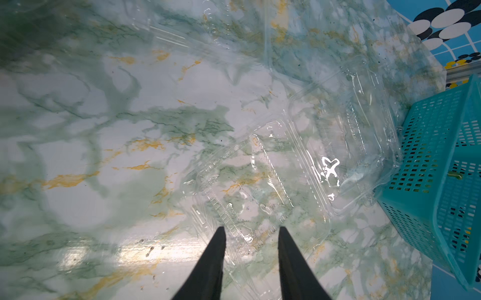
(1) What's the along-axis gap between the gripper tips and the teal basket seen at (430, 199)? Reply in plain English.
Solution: The fingertips would draw level with the teal basket seen at (430, 199) after a forward move of 14 cm.
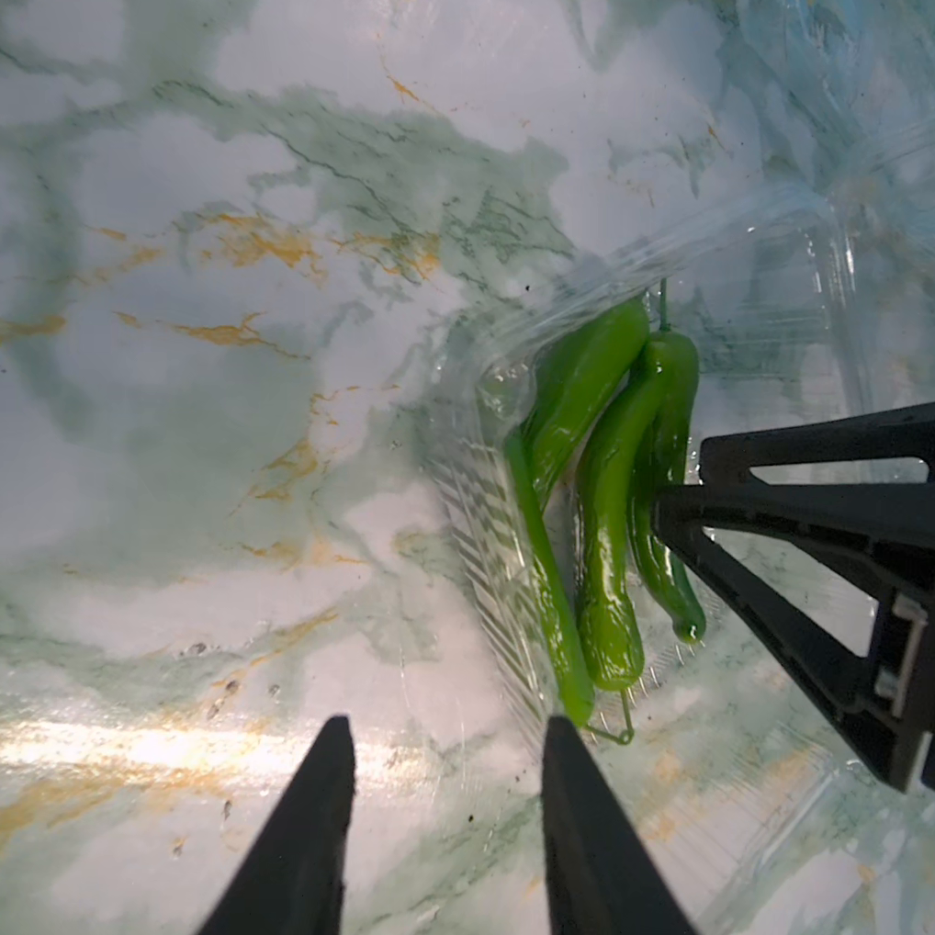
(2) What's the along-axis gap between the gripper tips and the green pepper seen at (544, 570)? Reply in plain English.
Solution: The fingertips would draw level with the green pepper seen at (544, 570) after a forward move of 7 cm.
